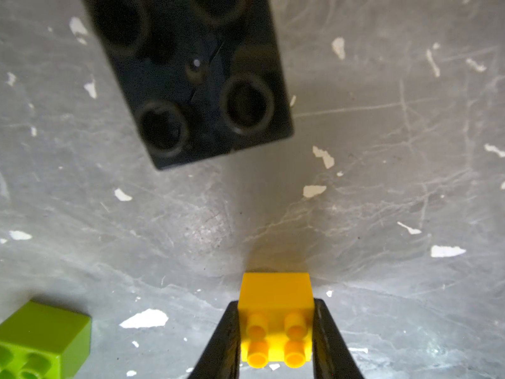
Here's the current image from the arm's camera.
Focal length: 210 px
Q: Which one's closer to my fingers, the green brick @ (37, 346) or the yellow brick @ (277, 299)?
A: The yellow brick
